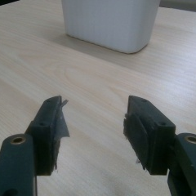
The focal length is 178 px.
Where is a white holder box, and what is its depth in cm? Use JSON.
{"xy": [110, 21], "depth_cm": 24.5}
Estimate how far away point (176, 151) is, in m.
0.069
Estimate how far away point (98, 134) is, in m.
0.163
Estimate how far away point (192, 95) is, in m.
0.196
